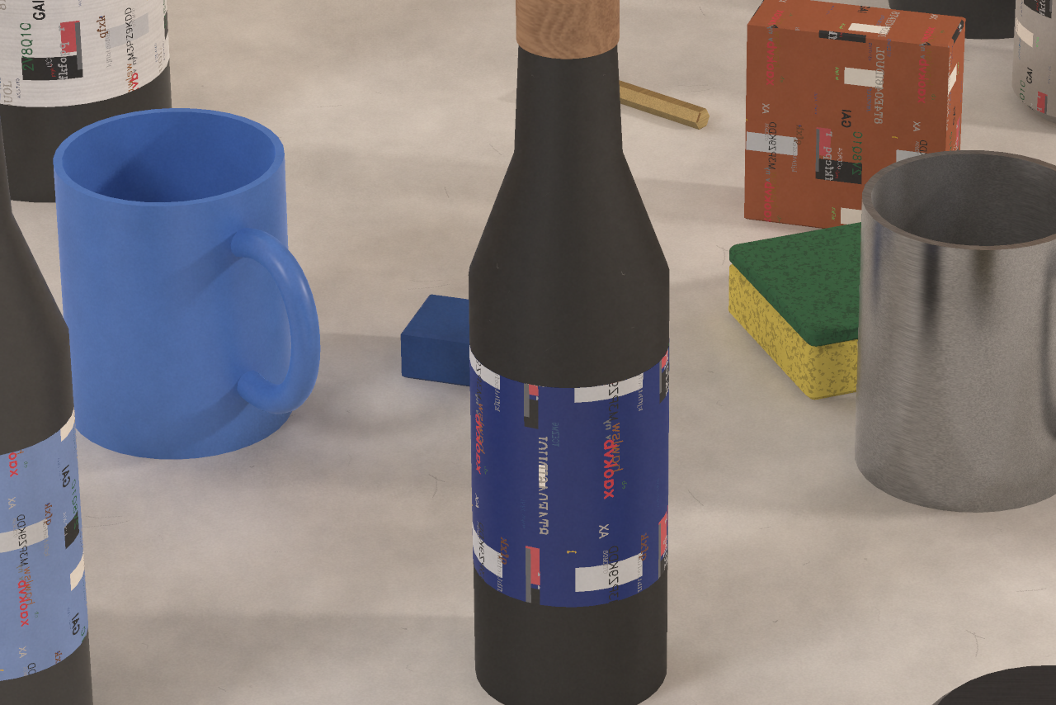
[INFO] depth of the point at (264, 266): 1.45 meters.
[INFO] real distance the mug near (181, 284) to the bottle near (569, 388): 0.22 meters.
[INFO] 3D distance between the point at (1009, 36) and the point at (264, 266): 0.46 meters.
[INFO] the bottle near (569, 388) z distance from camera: 1.29 meters.
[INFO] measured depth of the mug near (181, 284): 1.46 meters.
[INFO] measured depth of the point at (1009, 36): 1.80 meters.
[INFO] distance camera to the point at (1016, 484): 1.46 meters.
